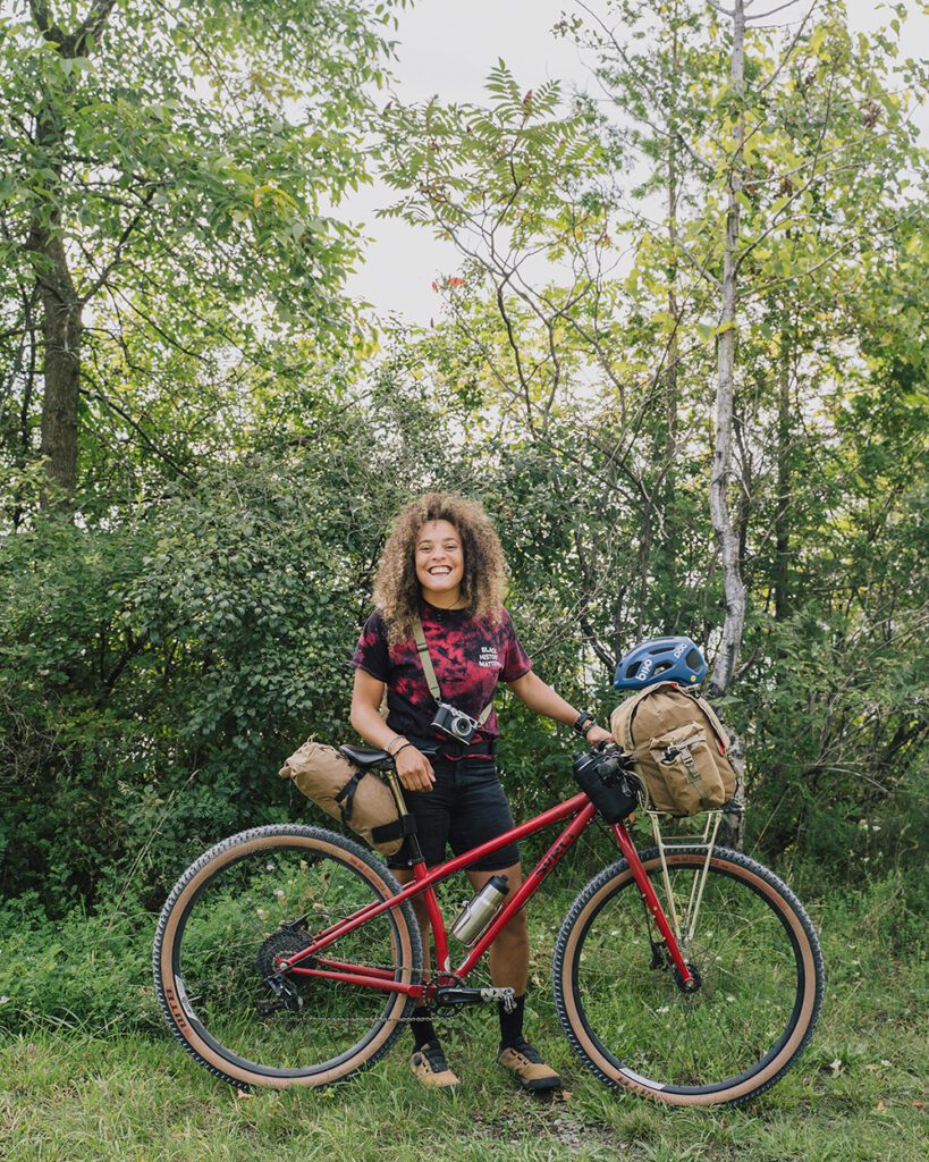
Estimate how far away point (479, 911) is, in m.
3.195
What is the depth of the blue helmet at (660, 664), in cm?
318.0
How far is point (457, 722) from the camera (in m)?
3.100
